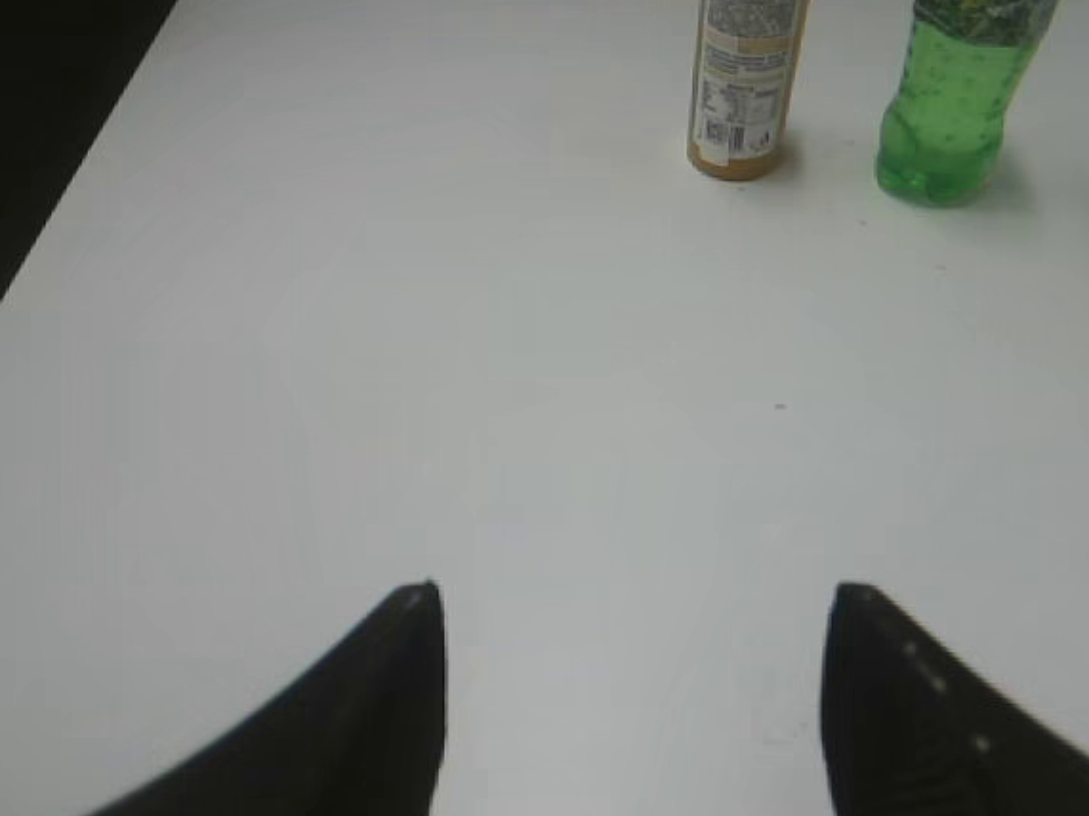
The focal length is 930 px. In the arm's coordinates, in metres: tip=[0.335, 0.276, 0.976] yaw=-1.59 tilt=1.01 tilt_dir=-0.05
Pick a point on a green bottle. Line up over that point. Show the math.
Green bottle: pixel (954, 90)
Spot straight below the gripper: below the picture
Error right in the picture ~ 0.164 m
Error up in the picture ~ 0.347 m
Picture right, in the arm's axes = (cos(yaw), sin(yaw)) = (cos(-1.59), sin(-1.59)) = (-0.019, -1.000)
Picture up, in the arm's axes = (-sin(yaw), cos(yaw)) = (1.000, -0.019)
Move = error right * picture right + error up * picture up = 0.164 * (-0.019, -1.000) + 0.347 * (1.000, -0.019) = (0.344, -0.171) m
New position = tip + move = (0.335, 0.276) + (0.344, -0.171) = (0.679, 0.105) m
Length of the move = sqrt(0.344**2 + (-0.171)**2) = 0.384 m
Lined up before the move (within 0.02 m)? 0.384 >= 0.02, so no
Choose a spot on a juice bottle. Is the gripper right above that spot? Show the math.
Juice bottle: pixel (744, 90)
Spot straight below the gripper: below the picture
Error right in the picture ~ 0.068 m
Error up in the picture ~ 0.365 m
Picture right, in the arm's axes = (cos(yaw), sin(yaw)) = (cos(-1.59), sin(-1.59)) = (-0.019, -1.000)
Picture up, in the arm's axes = (-sin(yaw), cos(yaw)) = (1.000, -0.019)
Move = error right * picture right + error up * picture up = 0.068 * (-0.019, -1.000) + 0.365 * (1.000, -0.019) = (0.364, -0.075) m
New position = tip + move = (0.335, 0.276) + (0.364, -0.075) = (0.699, 0.201) m
Length of the move = sqrt(0.364**2 + (-0.075)**2) = 0.372 m
Lined up (within 0.02 m)? 0.372 >= 0.02, so no
